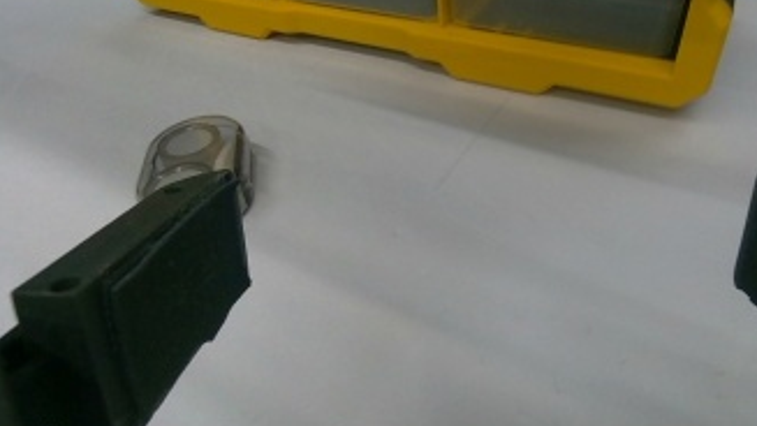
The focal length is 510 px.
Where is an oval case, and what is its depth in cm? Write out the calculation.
Location: (195, 156)
Edge pixels: (146, 151), (254, 168)
Size in the image = sqrt((254 - 146)^2 + (168 - 151)^2) = 109 px
Real size ≈ 4.5 cm
Depth = focal length * real size / size in the image = 510 * 4.5 / 109 = 21.1 cm
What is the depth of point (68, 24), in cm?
37.0
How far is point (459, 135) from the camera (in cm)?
23.9
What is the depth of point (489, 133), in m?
0.239
